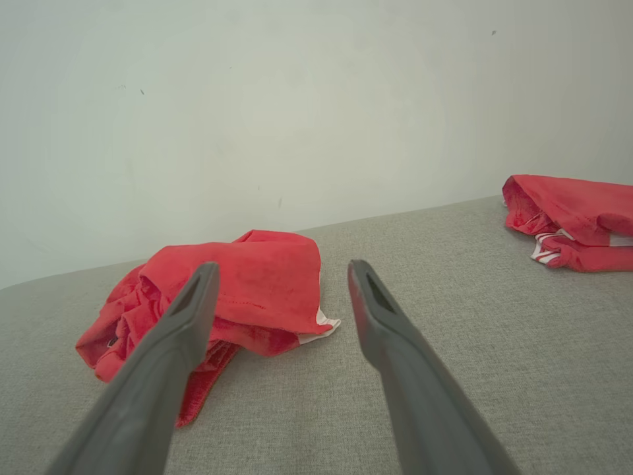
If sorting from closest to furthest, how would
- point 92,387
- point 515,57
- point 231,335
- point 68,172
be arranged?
point 231,335, point 92,387, point 515,57, point 68,172

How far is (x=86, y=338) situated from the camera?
24.1cm

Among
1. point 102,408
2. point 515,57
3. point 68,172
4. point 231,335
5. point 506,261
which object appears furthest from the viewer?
point 68,172

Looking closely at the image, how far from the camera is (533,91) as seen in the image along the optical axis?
532 millimetres

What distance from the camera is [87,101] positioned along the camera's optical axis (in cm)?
56.3

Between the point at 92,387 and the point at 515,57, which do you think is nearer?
the point at 92,387

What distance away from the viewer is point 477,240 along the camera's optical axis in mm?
340

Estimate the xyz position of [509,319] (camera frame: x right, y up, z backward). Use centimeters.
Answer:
(14.0, -6.0, -23.6)

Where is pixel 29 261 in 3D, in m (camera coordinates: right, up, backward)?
(-0.677, -0.054, -0.699)

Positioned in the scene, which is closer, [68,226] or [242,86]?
[242,86]

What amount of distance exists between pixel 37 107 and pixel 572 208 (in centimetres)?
82.2

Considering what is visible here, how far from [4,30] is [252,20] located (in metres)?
0.444

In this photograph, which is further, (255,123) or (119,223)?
(119,223)

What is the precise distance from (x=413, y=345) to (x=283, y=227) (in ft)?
1.883

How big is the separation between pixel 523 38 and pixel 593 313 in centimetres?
45.9

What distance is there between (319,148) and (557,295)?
426mm

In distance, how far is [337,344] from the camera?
24.0 cm

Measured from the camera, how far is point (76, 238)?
0.670 meters

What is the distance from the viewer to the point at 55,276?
51.0 cm

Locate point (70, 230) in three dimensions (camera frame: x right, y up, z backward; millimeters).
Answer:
(-535, 17, -663)

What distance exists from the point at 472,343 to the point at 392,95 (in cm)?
44.0

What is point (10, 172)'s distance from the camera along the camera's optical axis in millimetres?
619

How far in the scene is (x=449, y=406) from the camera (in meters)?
0.060
